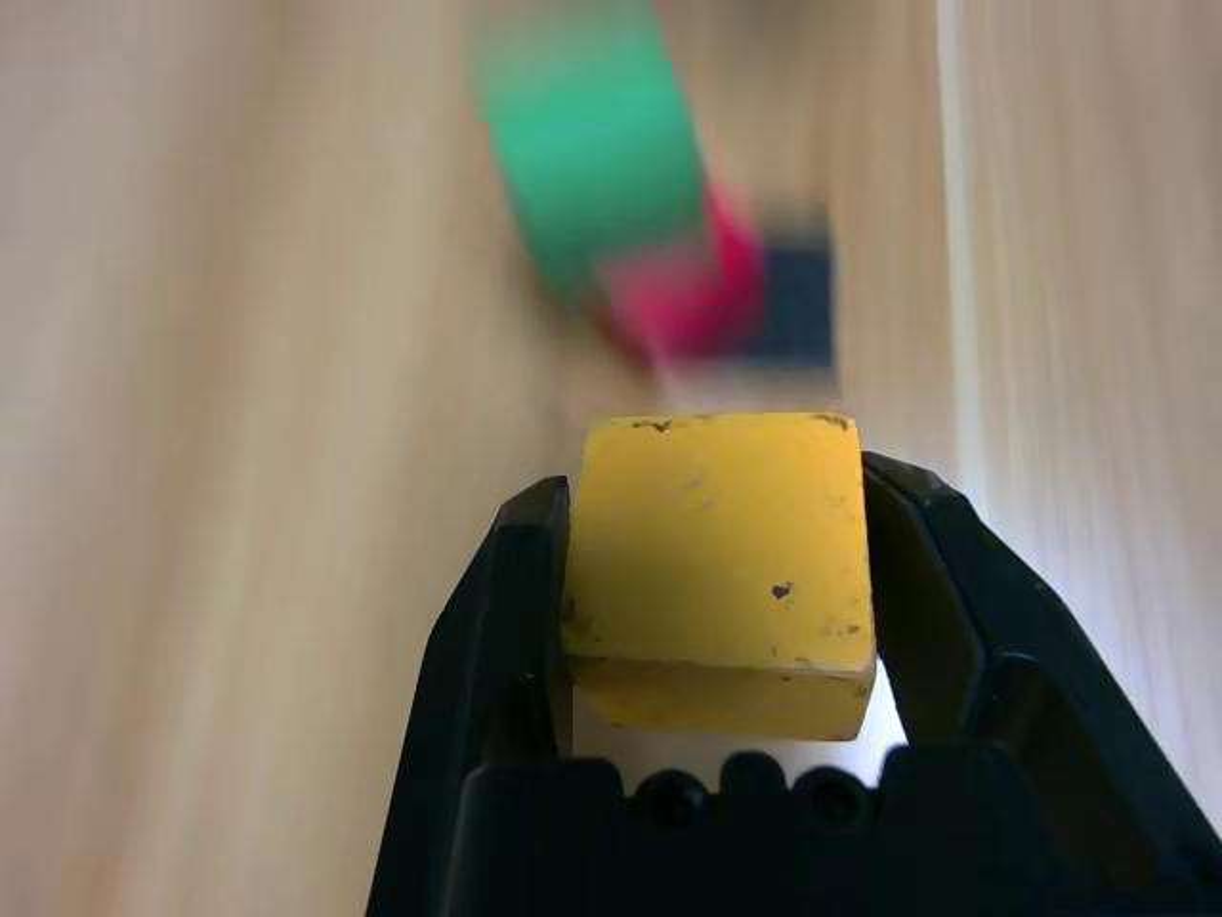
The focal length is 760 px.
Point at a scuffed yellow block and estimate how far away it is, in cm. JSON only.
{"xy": [716, 562], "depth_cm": 10.0}
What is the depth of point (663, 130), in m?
0.159
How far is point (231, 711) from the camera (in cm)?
21.0
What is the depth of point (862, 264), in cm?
22.3
